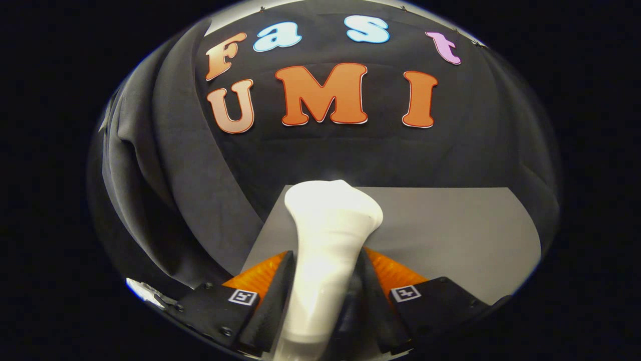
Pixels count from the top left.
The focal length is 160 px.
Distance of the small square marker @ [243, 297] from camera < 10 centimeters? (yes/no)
Yes
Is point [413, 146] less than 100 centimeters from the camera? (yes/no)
Yes
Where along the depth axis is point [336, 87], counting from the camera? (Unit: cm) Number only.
55.4
